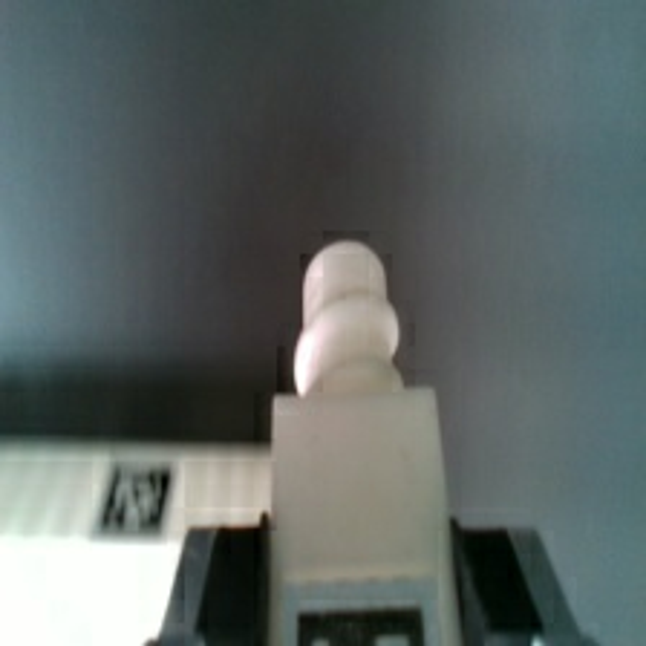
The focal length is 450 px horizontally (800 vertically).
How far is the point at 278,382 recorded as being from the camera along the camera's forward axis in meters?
0.173

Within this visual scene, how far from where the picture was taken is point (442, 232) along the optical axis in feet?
0.534

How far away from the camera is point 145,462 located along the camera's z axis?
16.7 cm

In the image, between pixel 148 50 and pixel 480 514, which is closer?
pixel 148 50

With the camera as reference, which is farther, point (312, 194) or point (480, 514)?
point (480, 514)

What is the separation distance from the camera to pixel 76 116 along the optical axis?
14.3 centimetres

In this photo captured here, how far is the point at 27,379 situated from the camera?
6.47 inches

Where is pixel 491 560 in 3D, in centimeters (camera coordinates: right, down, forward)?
(2.6, 2.2, 7.2)

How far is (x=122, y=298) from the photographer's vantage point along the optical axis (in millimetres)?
160

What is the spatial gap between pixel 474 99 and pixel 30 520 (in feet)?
0.543

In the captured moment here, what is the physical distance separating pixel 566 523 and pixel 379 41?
0.484 ft

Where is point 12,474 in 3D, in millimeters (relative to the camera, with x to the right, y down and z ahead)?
(-109, 31, 158)

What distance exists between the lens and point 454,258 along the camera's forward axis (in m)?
0.166

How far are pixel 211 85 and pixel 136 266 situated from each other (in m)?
0.045

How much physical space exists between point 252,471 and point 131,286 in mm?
56

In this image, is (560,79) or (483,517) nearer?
(560,79)

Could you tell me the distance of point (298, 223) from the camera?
15.8 centimetres

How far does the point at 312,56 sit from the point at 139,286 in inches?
2.94

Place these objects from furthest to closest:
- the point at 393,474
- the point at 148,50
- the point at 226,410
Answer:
the point at 226,410
the point at 148,50
the point at 393,474

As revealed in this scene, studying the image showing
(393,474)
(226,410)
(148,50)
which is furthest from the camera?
(226,410)

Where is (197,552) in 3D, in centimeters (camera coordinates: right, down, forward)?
(-2.1, 2.2, 7.5)

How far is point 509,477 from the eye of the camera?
194 millimetres

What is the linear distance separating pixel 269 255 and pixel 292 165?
0.020 metres
